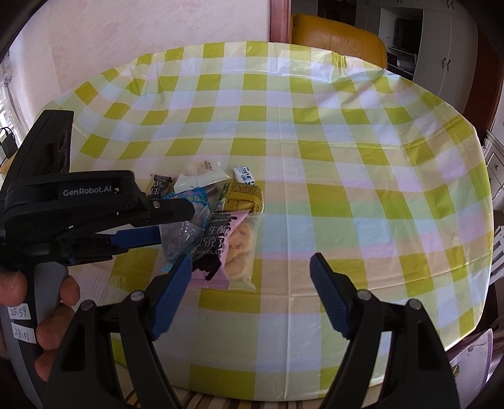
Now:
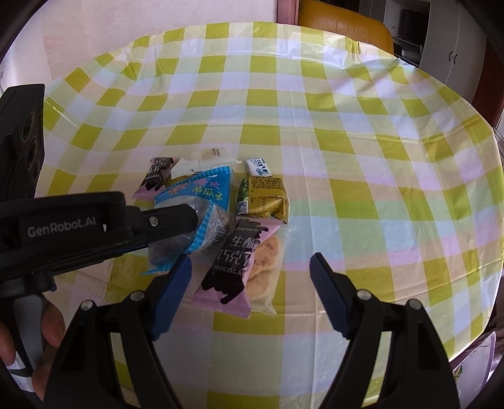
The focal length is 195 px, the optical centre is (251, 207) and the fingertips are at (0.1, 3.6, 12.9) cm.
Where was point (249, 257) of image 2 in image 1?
[223, 240]
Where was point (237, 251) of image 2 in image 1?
[212, 237]
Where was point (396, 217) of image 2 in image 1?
[371, 216]
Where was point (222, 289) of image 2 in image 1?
[205, 269]
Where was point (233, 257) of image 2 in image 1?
[210, 242]
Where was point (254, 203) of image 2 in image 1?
[229, 203]
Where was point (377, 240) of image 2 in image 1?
[350, 236]
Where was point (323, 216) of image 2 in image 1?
[298, 215]
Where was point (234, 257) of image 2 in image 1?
[211, 242]
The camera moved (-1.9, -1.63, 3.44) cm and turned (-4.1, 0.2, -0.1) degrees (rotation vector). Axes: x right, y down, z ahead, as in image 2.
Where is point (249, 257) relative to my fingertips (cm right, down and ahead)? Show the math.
Match in image 1: (223, 240)
Lens distortion: small
Corrected for the turn = (223, 240) rotated by (4.1, -0.2, 0.1) degrees = (223, 226)
Disparity in y = 226 - 257 = -31 px
Pixels from centre = 226 - 207 = 19 px
Depth = (focal length * move down - pixels from centre * move ahead) / disparity = (195 * (-1.63) - 19 * 3.44) / (-31) = (-317.85 - 65.36) / (-31) = -383.21 / (-31) = 12.4 cm
Right of the camera = (x - centre x) * depth / focal length = (249 - 251) * 12.4 / 195 = -0.1 cm
Down from the camera = (y - centre y) * depth / focal length = (257 - 207) * 12.4 / 195 = 3.2 cm
Offset = (right, down, depth) - fingertips = (-0.1, 3.2, 12.4) - (0.1, 3.6, 12.9) = (-0.2, -0.4, -0.5) cm
Between the fingers? yes
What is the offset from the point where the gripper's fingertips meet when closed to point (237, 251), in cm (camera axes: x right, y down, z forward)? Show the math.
Match in image 1: (212, 237)
Lens distortion: small
Corrected for the turn = (212, 237) rotated by (4.1, -0.2, 0.1) degrees = (212, 223)
Disparity in y = 223 - 251 = -28 px
Pixels from centre = 223 - 207 = 16 px
Depth = (focal length * move down - pixels from centre * move ahead) / disparity = (195 * (-1.63) - 16 * 3.44) / (-28) = (-317.85 - 55.04) / (-28) = -372.89 / (-28) = 13.3 cm
Right of the camera = (x - centre x) * depth / focal length = (237 - 251) * 13.3 / 195 = -1.0 cm
Down from the camera = (y - centre y) * depth / focal length = (251 - 207) * 13.3 / 195 = 3.0 cm
Offset = (right, down, depth) - fingertips = (-1.0, 3.0, 13.3) - (0.1, 3.6, 12.9) = (-1.1, -0.6, 0.4) cm
Between the fingers? maybe
